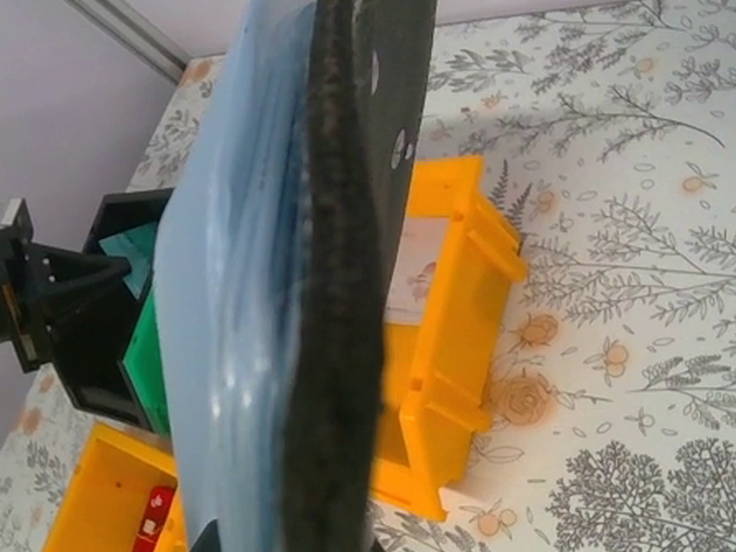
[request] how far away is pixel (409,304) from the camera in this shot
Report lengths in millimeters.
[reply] The camera is 417 mm from pixel (409,304).
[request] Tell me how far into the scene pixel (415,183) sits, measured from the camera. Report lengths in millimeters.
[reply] 400 mm from the camera.
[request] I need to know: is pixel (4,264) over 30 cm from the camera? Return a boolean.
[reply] True
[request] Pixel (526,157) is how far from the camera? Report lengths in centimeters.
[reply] Estimated at 45.5 cm.
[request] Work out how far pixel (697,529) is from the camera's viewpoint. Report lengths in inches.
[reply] Approximately 12.5 in.
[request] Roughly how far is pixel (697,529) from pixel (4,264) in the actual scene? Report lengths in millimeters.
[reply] The distance is about 443 mm.
